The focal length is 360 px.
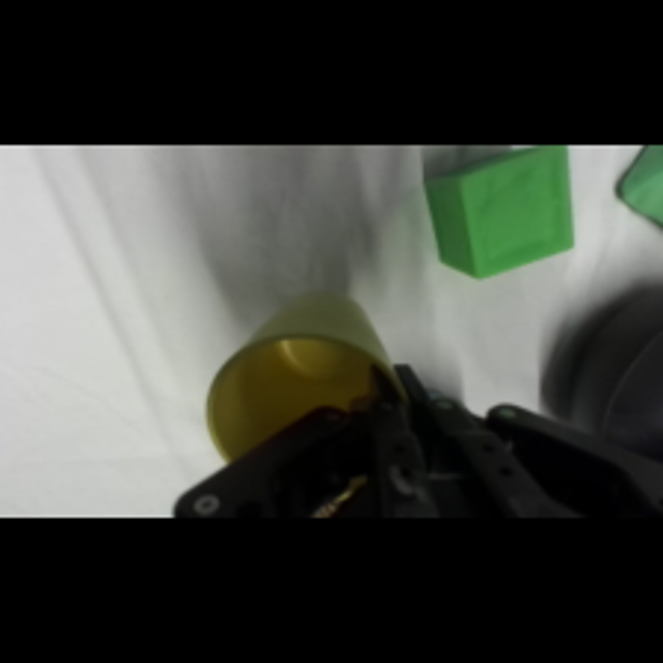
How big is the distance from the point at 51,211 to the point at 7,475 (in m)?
0.20

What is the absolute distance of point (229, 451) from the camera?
0.472 ft

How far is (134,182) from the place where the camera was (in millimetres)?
209

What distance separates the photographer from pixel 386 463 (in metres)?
0.08

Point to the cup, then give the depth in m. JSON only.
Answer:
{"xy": [288, 389], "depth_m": 0.194}

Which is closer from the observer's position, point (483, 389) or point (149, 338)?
point (149, 338)

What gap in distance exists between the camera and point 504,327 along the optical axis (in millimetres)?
260

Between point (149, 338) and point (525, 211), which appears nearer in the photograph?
point (525, 211)

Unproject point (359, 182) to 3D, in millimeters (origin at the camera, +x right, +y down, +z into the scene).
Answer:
(16, -95, 219)

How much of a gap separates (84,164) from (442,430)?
23.6 cm

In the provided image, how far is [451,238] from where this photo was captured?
0.21 meters

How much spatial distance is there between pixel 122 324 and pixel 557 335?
0.31m

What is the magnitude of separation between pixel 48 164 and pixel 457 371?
0.29 m

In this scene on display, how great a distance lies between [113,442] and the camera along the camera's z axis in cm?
26.2

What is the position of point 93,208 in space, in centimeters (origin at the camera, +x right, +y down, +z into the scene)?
(-14.1, -7.5, 21.1)

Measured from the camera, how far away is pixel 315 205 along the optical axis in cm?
22.1

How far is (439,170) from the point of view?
22.1cm

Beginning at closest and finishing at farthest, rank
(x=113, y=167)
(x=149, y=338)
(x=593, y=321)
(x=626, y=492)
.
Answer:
(x=626, y=492) → (x=113, y=167) → (x=149, y=338) → (x=593, y=321)
